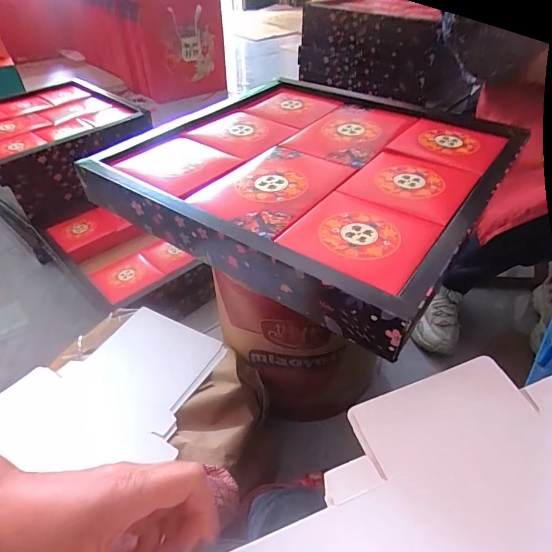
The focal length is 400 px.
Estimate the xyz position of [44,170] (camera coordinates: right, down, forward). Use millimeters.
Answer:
(-612, -280, 1045)

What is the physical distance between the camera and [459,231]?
38.4cm

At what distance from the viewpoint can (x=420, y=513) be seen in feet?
0.85

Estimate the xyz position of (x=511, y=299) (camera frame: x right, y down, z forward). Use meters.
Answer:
(0.612, 0.061, 1.027)

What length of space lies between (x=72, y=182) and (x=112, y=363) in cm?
64.8

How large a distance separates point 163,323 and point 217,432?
24.4 centimetres

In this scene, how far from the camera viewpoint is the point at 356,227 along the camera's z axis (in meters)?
0.40

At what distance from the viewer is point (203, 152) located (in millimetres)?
555

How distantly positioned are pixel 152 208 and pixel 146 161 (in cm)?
14.8

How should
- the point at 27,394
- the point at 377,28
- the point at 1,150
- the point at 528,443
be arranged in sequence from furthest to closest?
1. the point at 377,28
2. the point at 1,150
3. the point at 27,394
4. the point at 528,443

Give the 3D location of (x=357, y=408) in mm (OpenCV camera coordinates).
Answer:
(63, 102, 304)

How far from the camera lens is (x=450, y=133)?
0.56 meters

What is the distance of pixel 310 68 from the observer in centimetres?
143.5

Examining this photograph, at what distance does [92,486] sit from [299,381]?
1.556 ft

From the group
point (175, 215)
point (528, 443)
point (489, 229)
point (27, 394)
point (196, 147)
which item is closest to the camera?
point (528, 443)

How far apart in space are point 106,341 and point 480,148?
65.8 cm

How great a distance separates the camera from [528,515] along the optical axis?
0.850 feet

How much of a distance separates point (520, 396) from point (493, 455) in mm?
53

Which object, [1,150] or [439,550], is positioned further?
[1,150]

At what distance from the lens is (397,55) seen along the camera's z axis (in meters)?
1.01

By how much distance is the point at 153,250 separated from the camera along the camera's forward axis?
0.98 m

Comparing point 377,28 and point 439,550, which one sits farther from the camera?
point 377,28

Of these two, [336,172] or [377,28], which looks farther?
[377,28]
